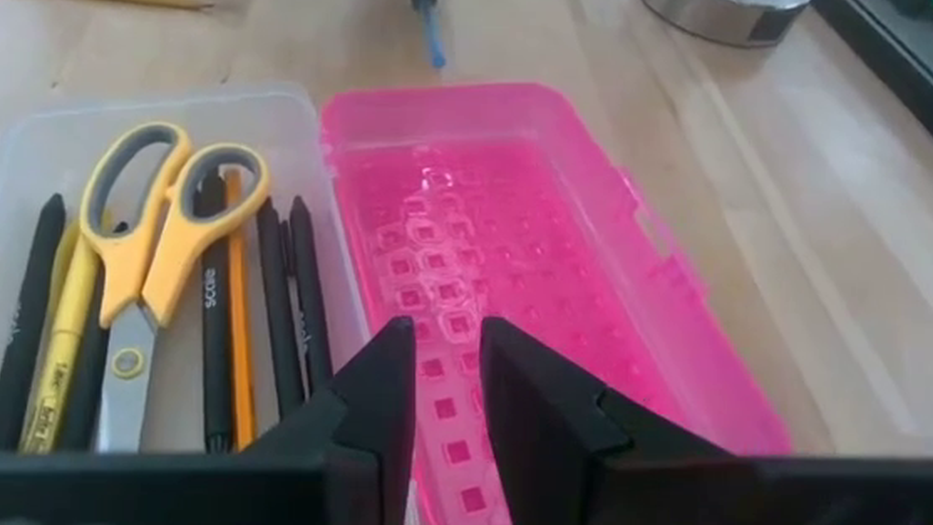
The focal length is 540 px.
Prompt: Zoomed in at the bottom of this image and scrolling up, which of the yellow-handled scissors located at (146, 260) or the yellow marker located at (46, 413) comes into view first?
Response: the yellow marker

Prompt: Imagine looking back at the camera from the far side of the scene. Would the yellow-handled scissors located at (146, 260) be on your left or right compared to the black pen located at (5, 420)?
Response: left

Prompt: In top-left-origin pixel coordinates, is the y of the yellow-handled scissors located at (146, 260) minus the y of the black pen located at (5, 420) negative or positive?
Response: negative

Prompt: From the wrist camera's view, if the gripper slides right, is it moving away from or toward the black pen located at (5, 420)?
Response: away from

